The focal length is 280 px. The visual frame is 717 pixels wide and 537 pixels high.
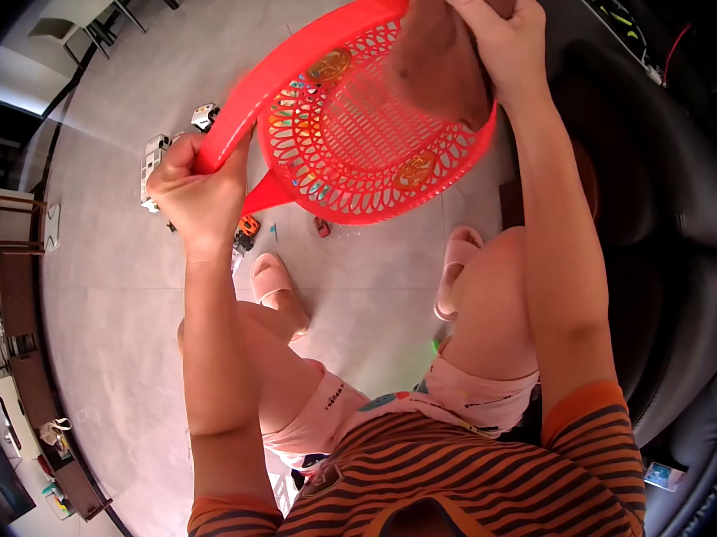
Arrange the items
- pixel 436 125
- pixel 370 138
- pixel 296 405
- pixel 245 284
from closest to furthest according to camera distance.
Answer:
pixel 296 405
pixel 436 125
pixel 370 138
pixel 245 284

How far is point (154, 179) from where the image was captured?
0.146 metres

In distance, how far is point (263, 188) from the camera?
474mm

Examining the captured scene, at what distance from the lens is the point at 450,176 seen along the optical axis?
37.1 cm

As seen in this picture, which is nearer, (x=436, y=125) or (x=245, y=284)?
(x=436, y=125)

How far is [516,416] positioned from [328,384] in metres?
0.295

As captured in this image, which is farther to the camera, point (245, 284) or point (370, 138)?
point (245, 284)

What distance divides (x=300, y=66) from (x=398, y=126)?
1.236ft

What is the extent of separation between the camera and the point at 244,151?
17.9 cm

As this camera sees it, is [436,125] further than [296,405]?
Yes

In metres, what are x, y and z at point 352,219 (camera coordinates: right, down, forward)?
(-0.010, -0.086, 0.478)

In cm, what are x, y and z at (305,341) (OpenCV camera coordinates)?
(-14.2, 19.8, 72.0)

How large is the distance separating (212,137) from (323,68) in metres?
0.355

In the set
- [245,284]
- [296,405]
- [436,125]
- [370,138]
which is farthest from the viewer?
[245,284]

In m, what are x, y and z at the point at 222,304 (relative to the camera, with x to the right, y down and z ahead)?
(-0.115, 0.029, 0.212)

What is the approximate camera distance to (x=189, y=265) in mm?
191

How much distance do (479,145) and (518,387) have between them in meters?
0.321

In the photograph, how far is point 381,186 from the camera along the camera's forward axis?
1.592ft

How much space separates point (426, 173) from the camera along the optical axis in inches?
16.13

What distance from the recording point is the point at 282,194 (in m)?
0.485

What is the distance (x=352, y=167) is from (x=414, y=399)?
1.438 feet

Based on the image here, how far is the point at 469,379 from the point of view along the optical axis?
322 millimetres

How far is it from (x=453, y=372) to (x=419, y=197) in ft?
0.868
